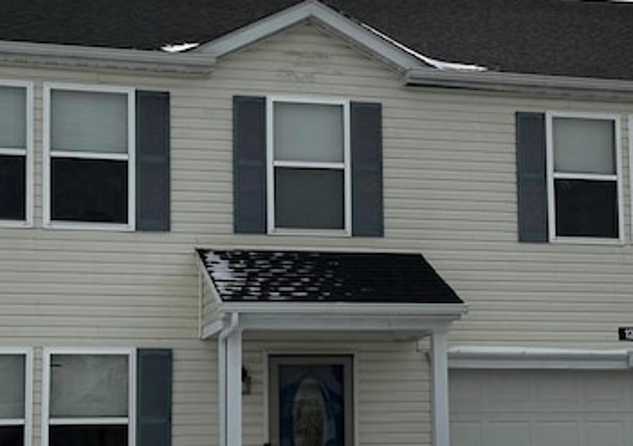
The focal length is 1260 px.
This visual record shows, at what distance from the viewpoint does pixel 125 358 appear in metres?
13.1

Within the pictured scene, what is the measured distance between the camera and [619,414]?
14.7m

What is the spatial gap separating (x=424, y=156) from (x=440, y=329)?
2341 mm

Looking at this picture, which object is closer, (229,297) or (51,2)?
(229,297)

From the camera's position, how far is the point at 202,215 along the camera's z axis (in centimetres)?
1350

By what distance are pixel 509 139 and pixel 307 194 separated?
2483 millimetres

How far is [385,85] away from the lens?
46.9 ft

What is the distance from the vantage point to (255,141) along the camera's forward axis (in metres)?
13.8

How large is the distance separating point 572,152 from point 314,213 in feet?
10.5

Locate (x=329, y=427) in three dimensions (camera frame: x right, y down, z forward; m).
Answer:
(0.14, 2.22, 13.72)

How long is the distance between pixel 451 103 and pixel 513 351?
2.88 meters

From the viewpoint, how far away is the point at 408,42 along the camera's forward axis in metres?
15.4

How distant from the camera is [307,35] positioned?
14.2 m

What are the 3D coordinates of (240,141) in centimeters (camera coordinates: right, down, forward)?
(-82, -88, 1374)

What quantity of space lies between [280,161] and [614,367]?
449cm

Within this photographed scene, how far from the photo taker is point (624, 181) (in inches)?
584

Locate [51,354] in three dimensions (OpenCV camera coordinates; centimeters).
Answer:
(-272, 135, 1288)

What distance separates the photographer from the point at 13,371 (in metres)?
12.8

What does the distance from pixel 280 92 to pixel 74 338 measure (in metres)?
3.50
